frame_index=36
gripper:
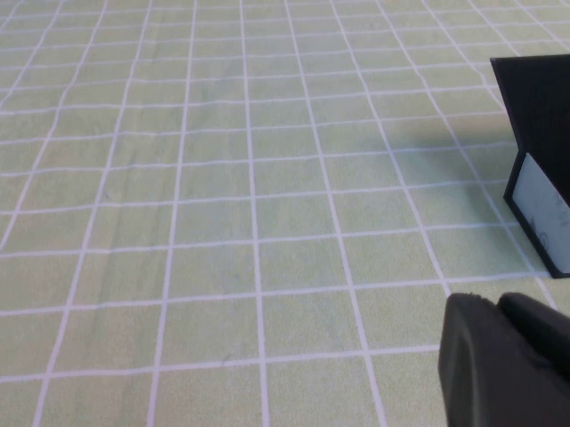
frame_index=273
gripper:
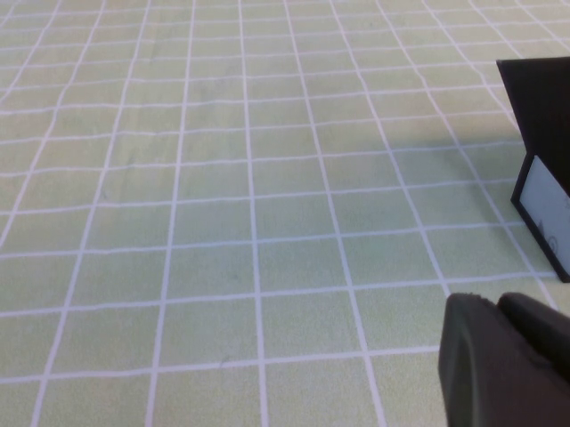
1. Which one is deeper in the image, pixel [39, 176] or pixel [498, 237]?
pixel [39, 176]
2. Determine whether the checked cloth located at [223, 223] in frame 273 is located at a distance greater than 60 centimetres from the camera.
no
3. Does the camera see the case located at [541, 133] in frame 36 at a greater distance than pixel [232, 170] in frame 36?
no
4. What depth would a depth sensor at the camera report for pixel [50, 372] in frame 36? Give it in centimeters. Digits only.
25.6
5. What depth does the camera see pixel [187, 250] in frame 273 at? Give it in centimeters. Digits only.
31.3
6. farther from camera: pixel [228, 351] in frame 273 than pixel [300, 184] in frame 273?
no
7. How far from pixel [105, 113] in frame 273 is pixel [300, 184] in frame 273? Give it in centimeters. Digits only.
17.9
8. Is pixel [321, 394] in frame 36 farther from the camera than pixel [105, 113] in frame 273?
no
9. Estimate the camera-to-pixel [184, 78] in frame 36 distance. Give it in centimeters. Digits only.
47.4
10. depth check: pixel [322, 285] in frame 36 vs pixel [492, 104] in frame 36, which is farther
pixel [492, 104] in frame 36
